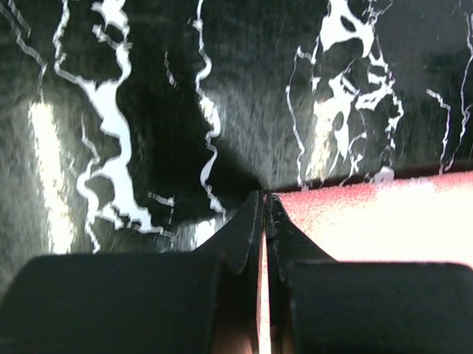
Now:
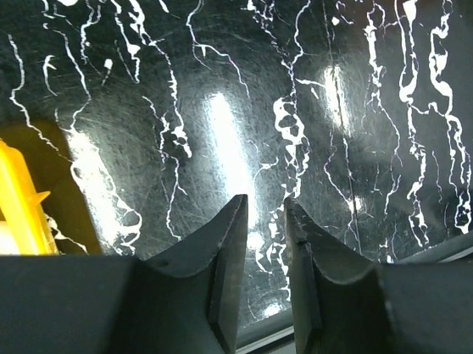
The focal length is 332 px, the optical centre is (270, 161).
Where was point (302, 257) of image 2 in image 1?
on the gripper
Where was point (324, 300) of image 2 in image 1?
on the gripper
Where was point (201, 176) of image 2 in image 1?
out of view
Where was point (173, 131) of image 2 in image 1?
out of view
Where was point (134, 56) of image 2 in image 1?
out of view
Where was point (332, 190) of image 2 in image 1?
out of view
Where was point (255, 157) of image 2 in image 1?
out of view
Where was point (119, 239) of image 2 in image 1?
out of view
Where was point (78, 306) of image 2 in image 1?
on the gripper
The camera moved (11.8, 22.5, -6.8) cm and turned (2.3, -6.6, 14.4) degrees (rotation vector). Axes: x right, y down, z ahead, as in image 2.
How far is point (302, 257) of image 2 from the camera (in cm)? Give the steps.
Match in image 1: it moves with the camera, so can't triangulate
Depth by eye ≈ 8.5 cm
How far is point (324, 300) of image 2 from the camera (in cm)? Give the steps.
Match in image 1: it moves with the camera, so can't triangulate
Depth by eye ≈ 5.3 cm
